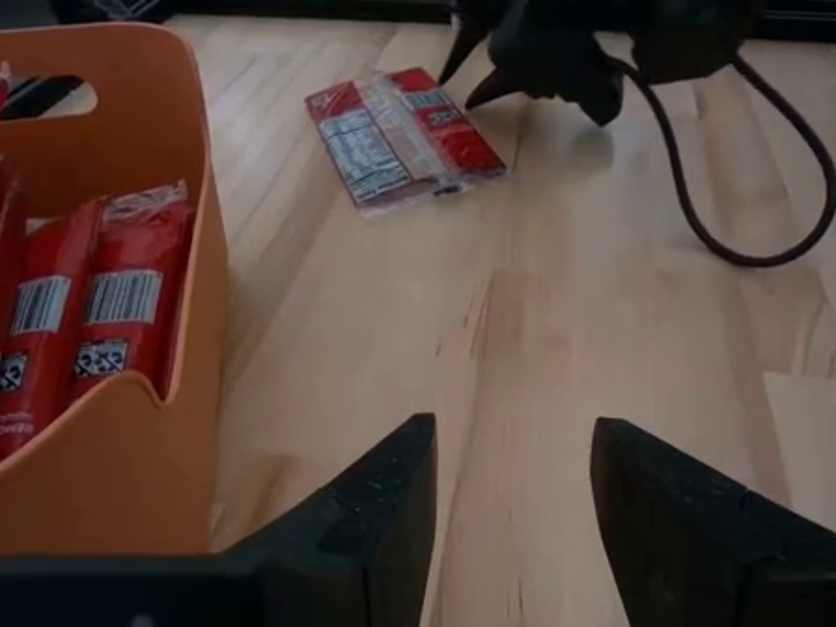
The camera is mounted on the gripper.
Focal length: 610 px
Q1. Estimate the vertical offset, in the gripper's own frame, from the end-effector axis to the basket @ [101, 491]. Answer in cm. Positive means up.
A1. -4.0

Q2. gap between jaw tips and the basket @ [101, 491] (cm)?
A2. 12.7

